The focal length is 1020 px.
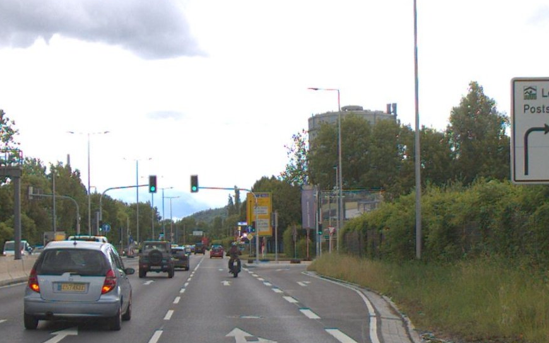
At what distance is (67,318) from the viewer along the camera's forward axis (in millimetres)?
17463

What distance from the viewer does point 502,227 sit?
28807 mm

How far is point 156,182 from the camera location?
79.6 meters

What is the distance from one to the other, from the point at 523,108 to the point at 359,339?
4754 mm

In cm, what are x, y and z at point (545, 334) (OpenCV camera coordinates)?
(417, 239, 1561)

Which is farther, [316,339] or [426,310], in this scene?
[426,310]

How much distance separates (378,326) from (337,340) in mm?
3128

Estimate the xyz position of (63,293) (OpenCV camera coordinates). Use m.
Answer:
(-3.66, 2.02, 17.52)

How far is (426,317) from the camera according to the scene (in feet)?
75.0

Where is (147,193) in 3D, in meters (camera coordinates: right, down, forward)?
(-9.85, 1.69, 79.36)

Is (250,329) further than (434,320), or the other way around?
(434,320)

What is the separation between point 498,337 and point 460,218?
55.8 feet

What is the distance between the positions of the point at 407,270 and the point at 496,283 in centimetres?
1054

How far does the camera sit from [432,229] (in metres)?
37.8

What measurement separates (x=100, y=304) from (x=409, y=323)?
6972 mm

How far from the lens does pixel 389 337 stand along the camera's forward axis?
1771cm

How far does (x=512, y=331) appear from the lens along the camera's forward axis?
16883mm

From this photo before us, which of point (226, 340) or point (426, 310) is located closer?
point (226, 340)

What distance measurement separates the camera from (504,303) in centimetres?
1998

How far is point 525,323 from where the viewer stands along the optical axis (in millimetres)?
17076

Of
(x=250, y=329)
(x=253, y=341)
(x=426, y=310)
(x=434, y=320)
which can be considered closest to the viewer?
(x=253, y=341)

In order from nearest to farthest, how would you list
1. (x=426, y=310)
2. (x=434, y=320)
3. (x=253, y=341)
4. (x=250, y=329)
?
1. (x=253, y=341)
2. (x=250, y=329)
3. (x=434, y=320)
4. (x=426, y=310)

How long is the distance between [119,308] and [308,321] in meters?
4.56
